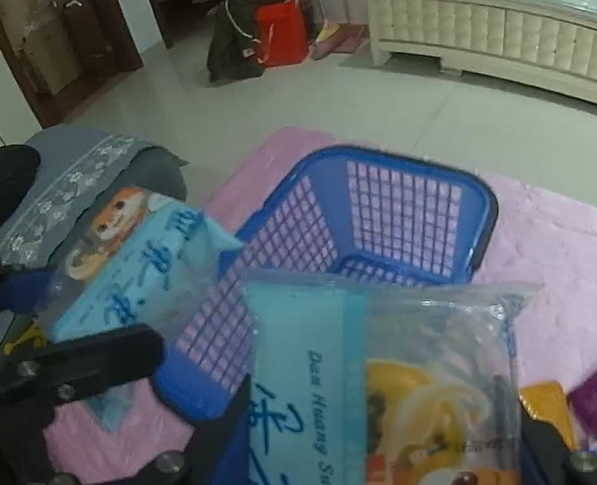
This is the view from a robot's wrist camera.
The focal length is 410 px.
Query: In terms of depth, which comes first from the camera: pixel column 301, row 380 or pixel column 128, row 98?
Result: Pixel column 301, row 380.
Query: In terms of depth, which comes first from the camera: pixel column 553, row 344 or pixel column 281, row 125?
Result: Pixel column 553, row 344.
Query: In terms of depth, which comes first from the camera: pixel column 481, row 452 or pixel column 369, row 52?
Result: Pixel column 481, row 452.
Query: How far is pixel column 104, row 362 from where the picture was taken?
Result: 11.6cm.
Query: So how far is pixel column 553, row 344 from pixel column 104, row 362?
Result: 33.9cm.
Query: Distance of pixel column 301, row 380 relative to pixel column 481, row 452?
Result: 4.4cm.
Query: Between pixel column 369, row 52 and pixel column 128, row 98, what's the distance?
Result: 136.6cm.
